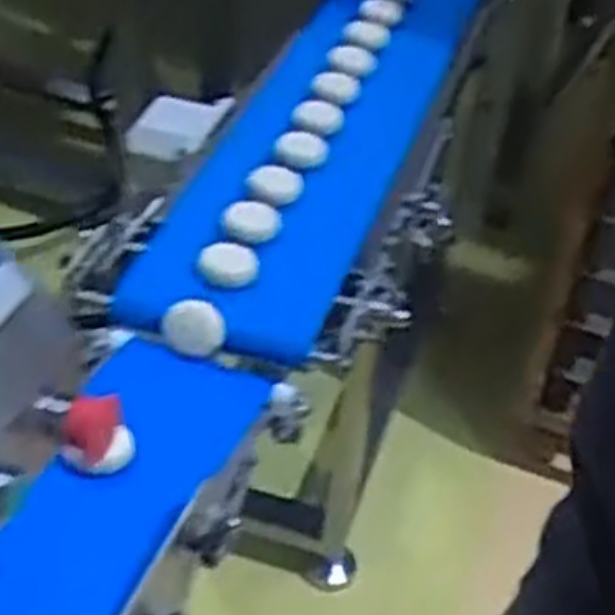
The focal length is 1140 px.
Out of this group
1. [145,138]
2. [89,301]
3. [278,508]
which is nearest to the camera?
[89,301]

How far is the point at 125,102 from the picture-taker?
244.2 centimetres

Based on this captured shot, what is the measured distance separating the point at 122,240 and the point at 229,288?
0.435ft

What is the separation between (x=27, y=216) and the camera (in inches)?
87.07

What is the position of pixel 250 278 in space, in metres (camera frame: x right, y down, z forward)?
(-0.056, -0.028, 1.113)

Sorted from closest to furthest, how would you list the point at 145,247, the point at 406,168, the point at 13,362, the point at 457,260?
the point at 13,362, the point at 145,247, the point at 406,168, the point at 457,260

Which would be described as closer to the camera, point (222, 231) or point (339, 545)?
point (222, 231)

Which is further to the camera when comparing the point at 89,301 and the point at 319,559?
the point at 319,559

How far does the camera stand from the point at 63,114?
8.223 feet

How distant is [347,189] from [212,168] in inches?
6.04

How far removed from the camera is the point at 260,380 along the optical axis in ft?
3.499

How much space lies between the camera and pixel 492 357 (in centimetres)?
217.1

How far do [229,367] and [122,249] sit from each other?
0.593 ft

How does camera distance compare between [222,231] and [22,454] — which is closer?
[22,454]

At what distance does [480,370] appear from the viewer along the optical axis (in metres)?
2.153

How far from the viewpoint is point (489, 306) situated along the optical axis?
2.164 meters

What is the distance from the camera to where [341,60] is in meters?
1.384

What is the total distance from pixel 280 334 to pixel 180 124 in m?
0.429

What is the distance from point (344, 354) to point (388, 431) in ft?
2.400

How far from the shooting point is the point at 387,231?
1202 millimetres

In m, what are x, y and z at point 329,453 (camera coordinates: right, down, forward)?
(0.033, 0.218, 1.704)

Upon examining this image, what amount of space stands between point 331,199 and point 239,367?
0.253 m

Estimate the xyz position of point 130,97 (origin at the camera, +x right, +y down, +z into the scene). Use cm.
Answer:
(-38.3, -45.5, 246.4)
